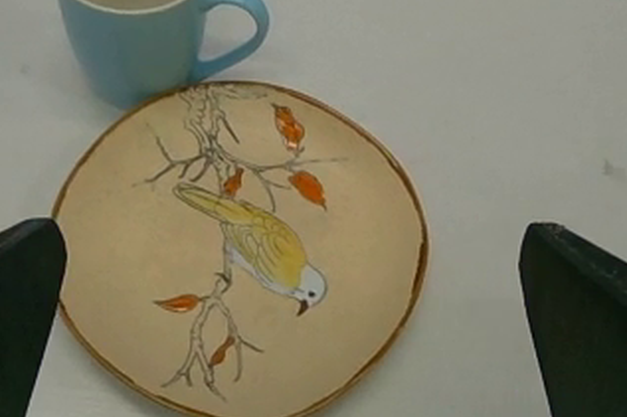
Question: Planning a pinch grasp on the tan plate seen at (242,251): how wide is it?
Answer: around 19.3 centimeters

